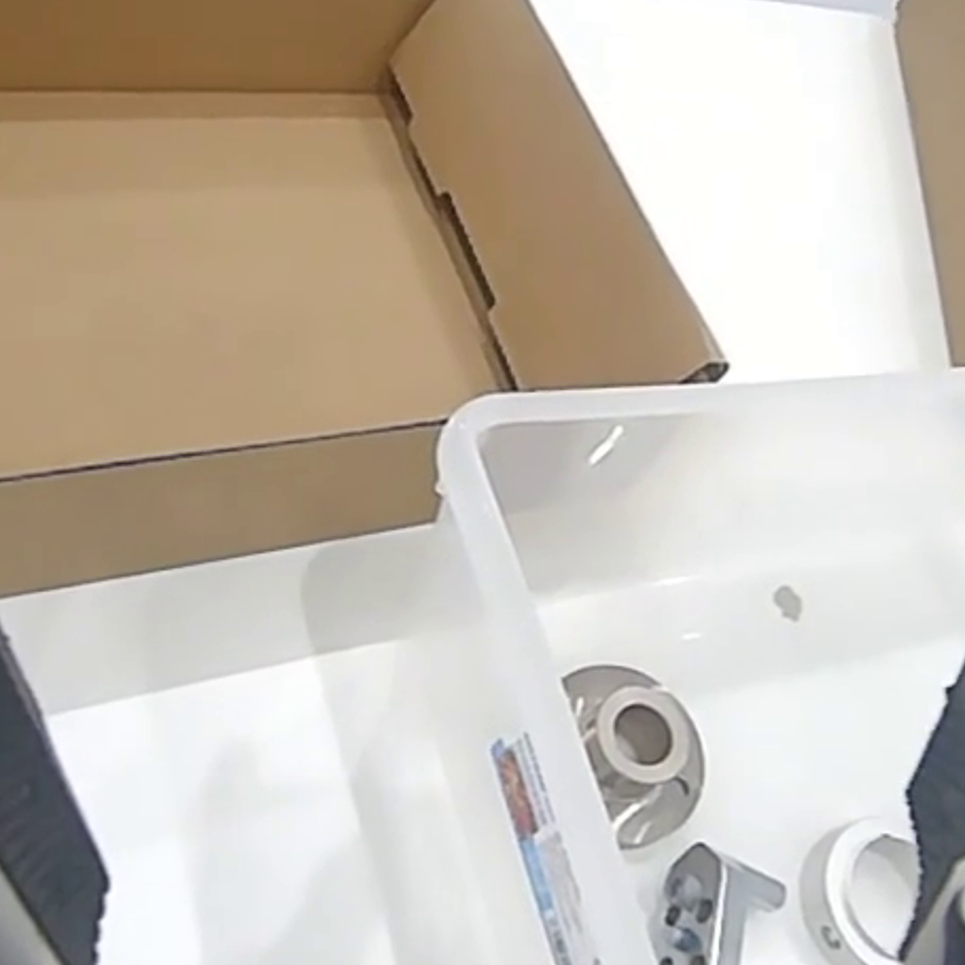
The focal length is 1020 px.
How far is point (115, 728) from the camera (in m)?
0.277
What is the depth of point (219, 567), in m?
0.305
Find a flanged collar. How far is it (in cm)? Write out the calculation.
Position in the image: (628, 743)
Opposite edges: (614, 667), (674, 831)
Size in the image = √((674 − 614)² + (831 − 667)²) = 175 px
Real size ≈ 5.2 cm
Depth = focal length × real size / size in the image = 1020 × 5.2 / 175 = 30.3 cm
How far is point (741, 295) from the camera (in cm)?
43.2
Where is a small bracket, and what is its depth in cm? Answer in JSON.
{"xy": [707, 921], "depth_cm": 28.5}
